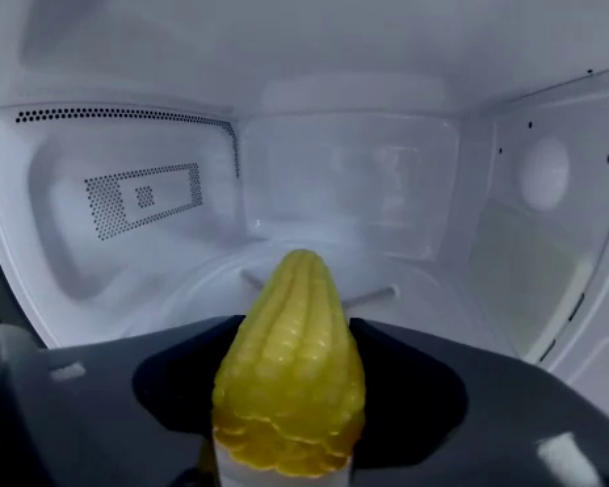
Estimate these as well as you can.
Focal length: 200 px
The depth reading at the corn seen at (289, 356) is 0.074 metres.
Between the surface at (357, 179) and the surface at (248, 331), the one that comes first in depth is the surface at (248, 331).
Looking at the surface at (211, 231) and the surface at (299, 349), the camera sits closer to the surface at (299, 349).
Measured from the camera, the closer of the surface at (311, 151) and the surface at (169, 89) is the surface at (169, 89).
